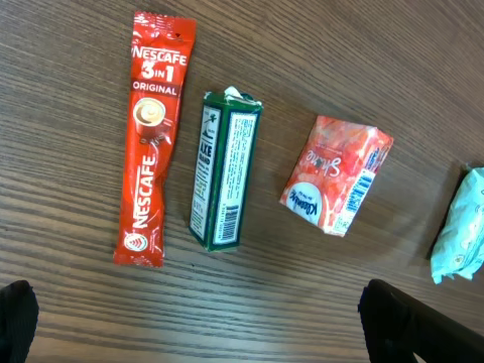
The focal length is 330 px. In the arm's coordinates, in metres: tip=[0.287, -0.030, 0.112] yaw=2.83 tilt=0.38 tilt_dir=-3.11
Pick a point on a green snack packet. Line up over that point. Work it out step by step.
Green snack packet: pixel (232, 111)
Going straight down, the gripper lands at: (131, 177)
Offset right in the picture ≈ 0.054 m
Offset up in the picture ≈ 0.041 m
Picture right, in the arm's axes = (cos(yaw), sin(yaw)) = (cos(2.83), sin(2.83)) = (-0.952, 0.307)
Picture up, in the arm's axes = (-sin(yaw), cos(yaw)) = (-0.307, -0.952)
Move = offset right × picture right + offset up × picture up = 0.054 × (-0.952, 0.307) + 0.041 × (-0.307, -0.952) = (-0.064, -0.022) m
New position = tip + move = (0.287, -0.030) + (-0.064, -0.022) = (0.223, -0.052) m
Distance to move = √((-0.064)² + (-0.022)²) = 0.068 m
Lined up to begin with (within 0.02 m)? 0.068 ≥ 0.02, so no
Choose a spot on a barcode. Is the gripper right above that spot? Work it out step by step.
Barcode: pixel (230, 221)
Going straight down, the gripper lands at: (131, 177)
Offset right in the picture ≈ 0.057 m
Offset up in the picture ≈ -0.028 m
Picture right, in the arm's axes = (cos(yaw), sin(yaw)) = (cos(2.83), sin(2.83)) = (-0.952, 0.307)
Picture up, in the arm's axes = (-sin(yaw), cos(yaw)) = (-0.307, -0.952)
Move = offset right × picture right + offset up × picture up = 0.057 × (-0.952, 0.307) + (-0.028) × (-0.307, -0.952) = (-0.046, 0.044) m
New position = tip + move = (0.287, -0.030) + (-0.046, 0.044) = (0.241, 0.014) m
Distance to move = √((-0.046)² + 0.044²) = 0.064 m
Lined up (within 0.02 m)? 0.064 ≥ 0.02, so no
